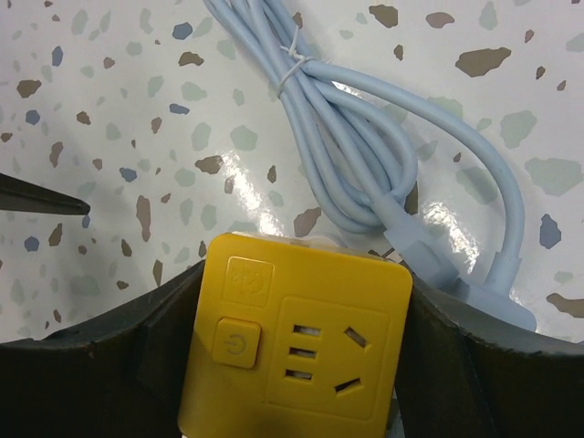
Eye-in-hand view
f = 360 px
Operator: Find the depth of the spot at (281, 15).
Robot: 19.8 centimetres
Operator: What's the distance to the spot at (133, 397) from the camera position?
Robot: 7.7 centimetres
Operator: Depth check: which is nearer the camera, the spot at (330, 192) or the spot at (93, 113)?
Robot: The spot at (330, 192)
Operator: What is the depth value of the spot at (27, 243)?
Robot: 27.5 centimetres
Operator: Distance of the spot at (367, 23) from the lens?
Robot: 20.1 centimetres
Operator: Estimate depth: the spot at (232, 26).
Robot: 18.1 centimetres
